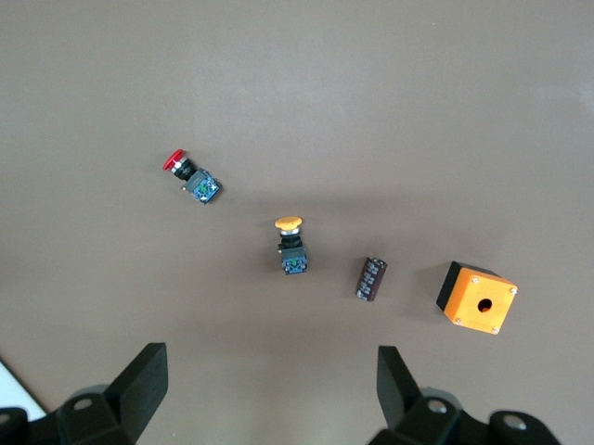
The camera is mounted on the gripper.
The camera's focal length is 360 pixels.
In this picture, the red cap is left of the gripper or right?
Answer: left
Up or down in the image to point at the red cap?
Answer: up
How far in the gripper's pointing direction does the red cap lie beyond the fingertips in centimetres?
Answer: 33.7
